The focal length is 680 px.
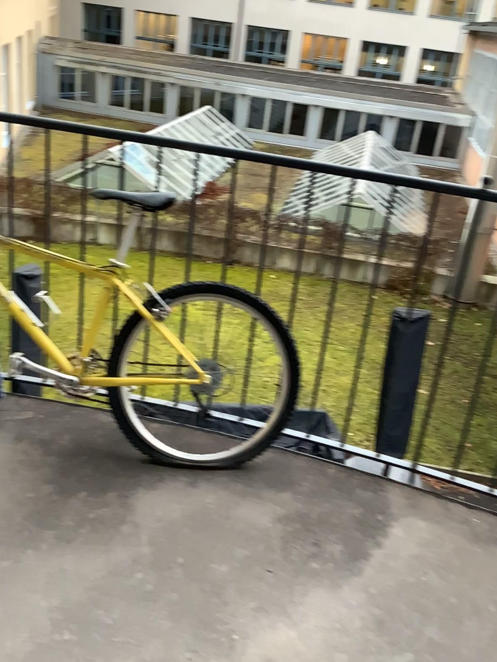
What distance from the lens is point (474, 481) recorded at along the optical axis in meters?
2.29

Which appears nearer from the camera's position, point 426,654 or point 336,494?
point 426,654

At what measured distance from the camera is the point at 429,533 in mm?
2126

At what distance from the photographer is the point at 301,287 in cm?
223

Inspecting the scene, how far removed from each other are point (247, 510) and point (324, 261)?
0.82m

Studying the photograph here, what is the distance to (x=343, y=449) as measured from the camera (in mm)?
2384

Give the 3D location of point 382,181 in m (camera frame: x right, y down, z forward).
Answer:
(0.41, -0.46, 2.06)

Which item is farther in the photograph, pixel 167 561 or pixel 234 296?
pixel 234 296

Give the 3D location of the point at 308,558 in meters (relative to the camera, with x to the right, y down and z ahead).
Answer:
(0.17, 0.65, 1.97)

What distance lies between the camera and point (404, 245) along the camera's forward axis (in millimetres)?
2100

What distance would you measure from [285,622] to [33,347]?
4.26ft

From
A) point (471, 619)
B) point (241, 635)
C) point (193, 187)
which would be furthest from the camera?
point (193, 187)

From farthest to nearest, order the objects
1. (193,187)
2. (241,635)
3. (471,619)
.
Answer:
(193,187)
(471,619)
(241,635)

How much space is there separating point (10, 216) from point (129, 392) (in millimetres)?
719

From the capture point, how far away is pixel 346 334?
229 cm

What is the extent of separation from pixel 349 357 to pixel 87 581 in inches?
42.3

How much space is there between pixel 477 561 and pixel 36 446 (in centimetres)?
143

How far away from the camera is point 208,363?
228 centimetres

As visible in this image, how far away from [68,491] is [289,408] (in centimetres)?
77

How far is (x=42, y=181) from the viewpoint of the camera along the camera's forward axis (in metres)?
2.29

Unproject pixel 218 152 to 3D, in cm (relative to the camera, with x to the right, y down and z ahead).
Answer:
(-10, -57, 214)

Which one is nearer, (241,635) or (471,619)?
(241,635)

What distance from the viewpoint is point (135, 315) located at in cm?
224
